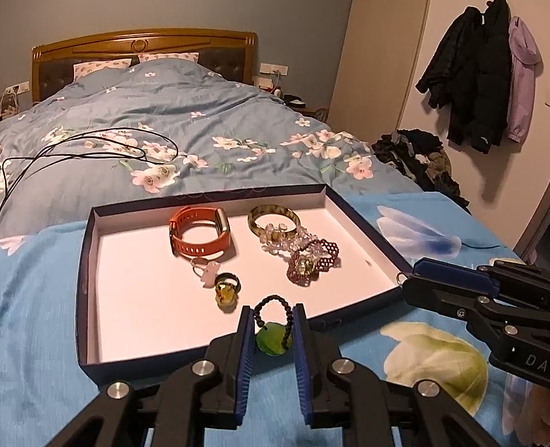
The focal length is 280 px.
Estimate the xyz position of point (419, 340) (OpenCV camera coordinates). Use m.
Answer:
(0.134, 0.106, 0.219)

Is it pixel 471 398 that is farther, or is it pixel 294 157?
pixel 294 157

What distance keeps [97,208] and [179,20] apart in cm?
216.8

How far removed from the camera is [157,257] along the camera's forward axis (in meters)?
0.255

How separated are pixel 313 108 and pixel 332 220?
8.156ft

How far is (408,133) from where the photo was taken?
156.7 centimetres

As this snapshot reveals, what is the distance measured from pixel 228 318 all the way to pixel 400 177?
2.365 feet

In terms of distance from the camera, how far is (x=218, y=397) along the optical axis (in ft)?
0.223

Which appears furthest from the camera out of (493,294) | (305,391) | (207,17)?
(207,17)

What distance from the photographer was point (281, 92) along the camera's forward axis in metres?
2.303

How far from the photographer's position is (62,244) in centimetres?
24.0

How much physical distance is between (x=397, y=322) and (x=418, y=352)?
0.124 ft

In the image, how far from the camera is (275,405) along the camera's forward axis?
161 millimetres

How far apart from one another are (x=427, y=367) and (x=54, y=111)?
1639 mm

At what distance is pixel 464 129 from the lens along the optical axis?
127.6 centimetres

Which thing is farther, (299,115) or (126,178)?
(299,115)

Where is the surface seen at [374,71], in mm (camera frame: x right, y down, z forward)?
(814, -1260, 1968)

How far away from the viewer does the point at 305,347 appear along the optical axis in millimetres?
88

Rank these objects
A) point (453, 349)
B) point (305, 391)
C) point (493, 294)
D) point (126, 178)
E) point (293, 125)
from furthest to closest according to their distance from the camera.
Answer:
point (293, 125) > point (126, 178) > point (453, 349) > point (493, 294) > point (305, 391)

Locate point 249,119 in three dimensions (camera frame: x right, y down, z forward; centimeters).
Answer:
(-10.0, -42.1, 107.9)

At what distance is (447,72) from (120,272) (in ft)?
5.654

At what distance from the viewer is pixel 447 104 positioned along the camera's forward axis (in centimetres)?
141.2
